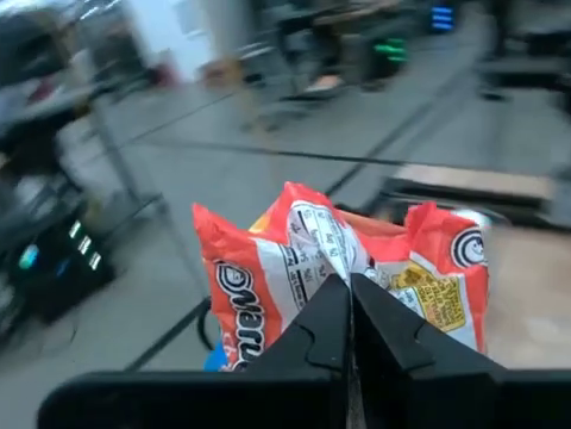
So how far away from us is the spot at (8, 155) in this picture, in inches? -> 93.4 inches
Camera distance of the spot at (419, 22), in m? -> 4.622 meters
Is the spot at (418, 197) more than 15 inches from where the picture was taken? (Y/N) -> Y
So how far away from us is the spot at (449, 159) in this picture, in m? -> 2.493 meters
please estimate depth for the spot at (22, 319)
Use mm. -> 2097 millimeters
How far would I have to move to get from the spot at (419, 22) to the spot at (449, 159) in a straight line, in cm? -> 296.3 centimeters
